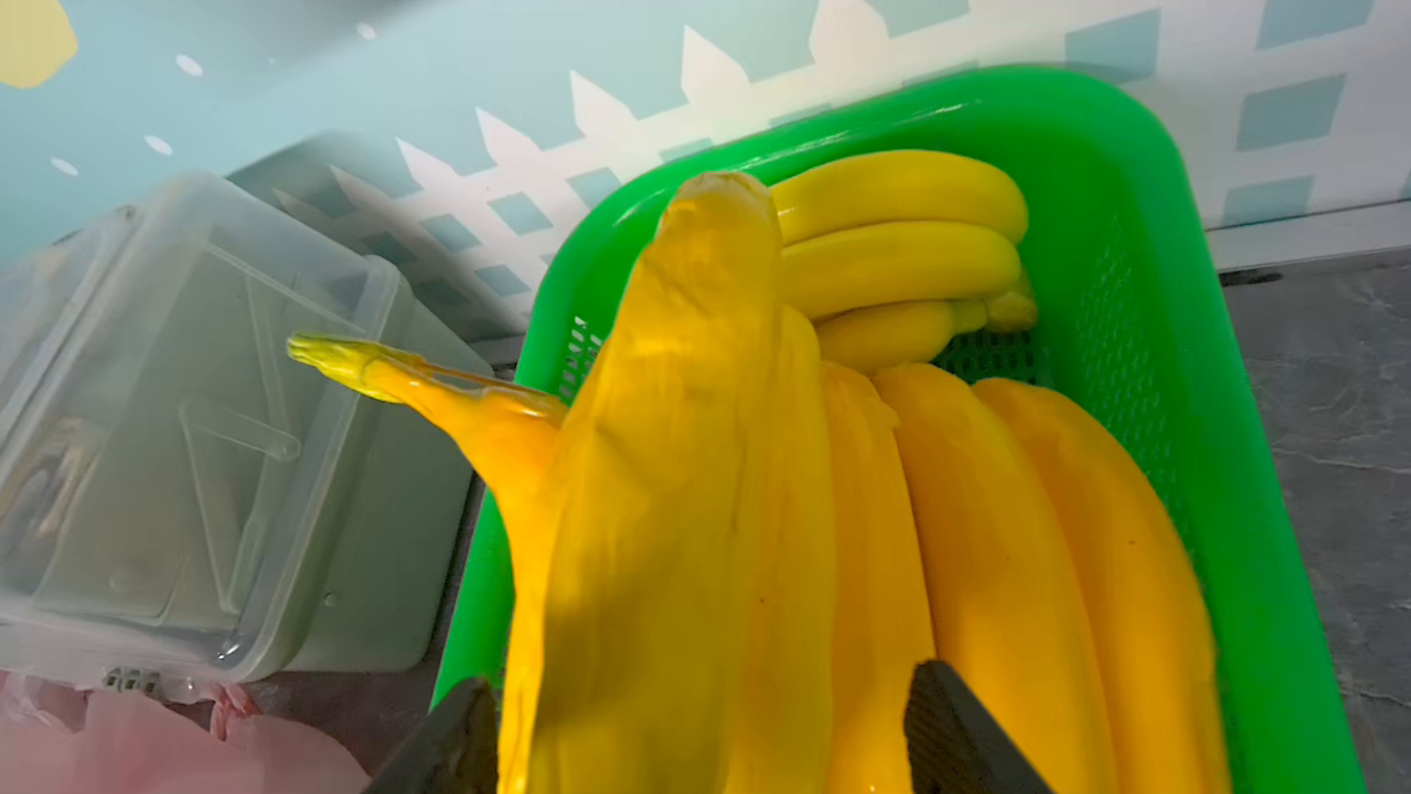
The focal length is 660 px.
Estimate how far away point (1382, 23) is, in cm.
23.6
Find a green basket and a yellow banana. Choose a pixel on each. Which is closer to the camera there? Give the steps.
Green basket: at (1135, 345), depth ≈ 21.7 cm
Yellow banana: at (999, 569), depth ≈ 15.7 cm
Compare the depths: 15.7 < 21.7
Closer to the camera: yellow banana
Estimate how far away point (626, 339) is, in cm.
11.6
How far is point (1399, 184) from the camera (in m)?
0.286
